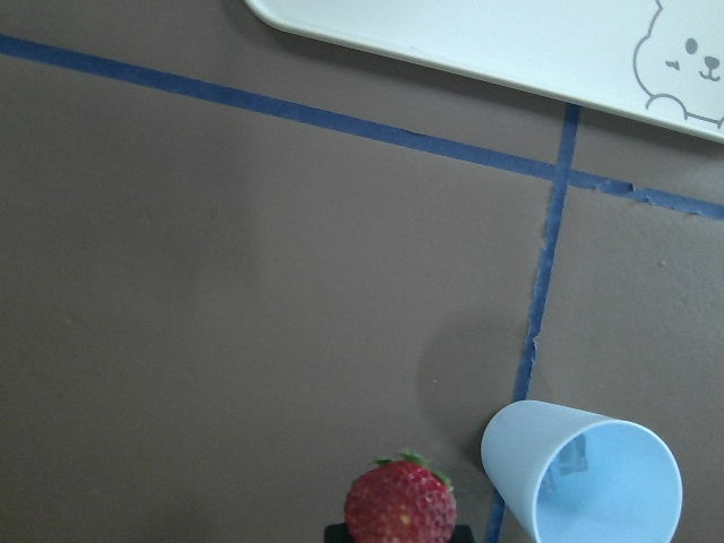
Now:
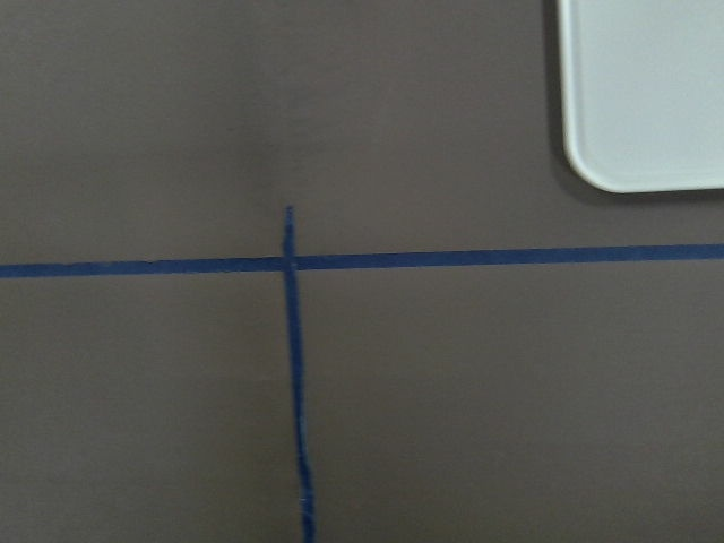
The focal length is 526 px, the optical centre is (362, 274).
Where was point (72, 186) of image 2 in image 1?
out of view
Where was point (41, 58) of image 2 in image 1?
out of view
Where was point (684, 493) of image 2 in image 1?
[268, 404]
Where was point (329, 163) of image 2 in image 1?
out of view
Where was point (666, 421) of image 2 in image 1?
[263, 311]
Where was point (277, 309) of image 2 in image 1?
out of view
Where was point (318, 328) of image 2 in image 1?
out of view
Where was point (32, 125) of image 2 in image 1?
out of view
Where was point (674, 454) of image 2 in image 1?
[265, 353]
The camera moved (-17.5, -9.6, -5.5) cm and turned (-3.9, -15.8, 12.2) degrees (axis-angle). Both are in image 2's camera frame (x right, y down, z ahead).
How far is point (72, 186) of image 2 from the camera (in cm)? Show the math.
Same point in image 1: out of view, so can't triangulate
Depth ~ 38.1 cm
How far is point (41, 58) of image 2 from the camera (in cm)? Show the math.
Same point in image 1: out of view, so can't triangulate
Depth ~ 37.7 cm
